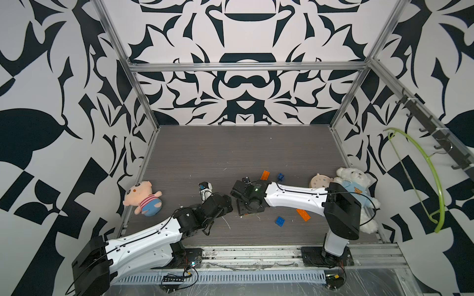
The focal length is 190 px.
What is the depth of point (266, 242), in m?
0.795
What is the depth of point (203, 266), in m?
0.735
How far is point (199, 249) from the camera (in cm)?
76.8
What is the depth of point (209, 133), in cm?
125.2
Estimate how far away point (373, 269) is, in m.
0.737
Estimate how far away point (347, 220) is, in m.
0.455
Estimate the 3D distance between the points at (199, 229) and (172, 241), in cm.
8.5
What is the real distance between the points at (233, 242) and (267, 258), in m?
0.150
